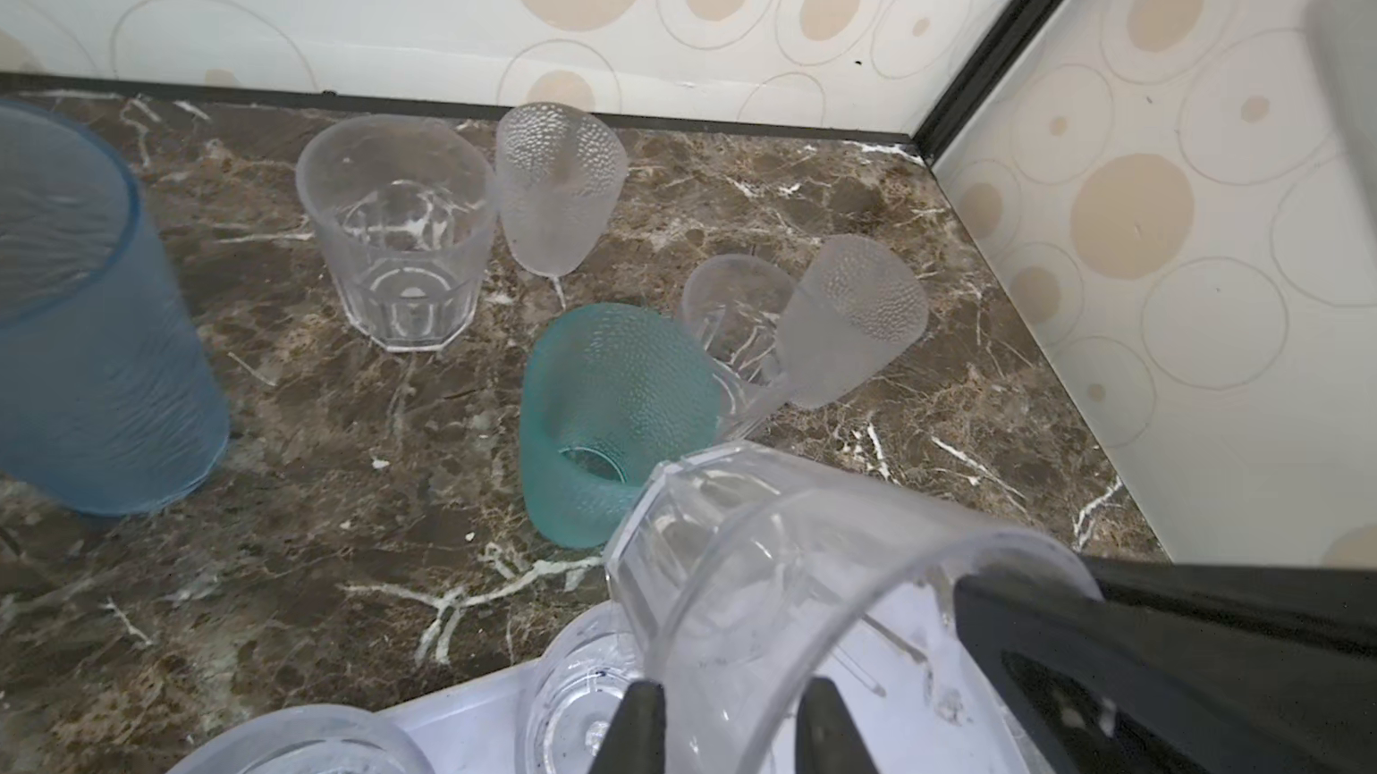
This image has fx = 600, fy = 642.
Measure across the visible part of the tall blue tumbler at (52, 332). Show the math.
True size ≈ 13.1 cm
Opposite edges: (52, 114), (52, 497)
Apparent size = 497 − 114 = 383 px
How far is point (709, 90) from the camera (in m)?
0.556
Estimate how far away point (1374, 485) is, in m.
0.439
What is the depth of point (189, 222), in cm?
32.7
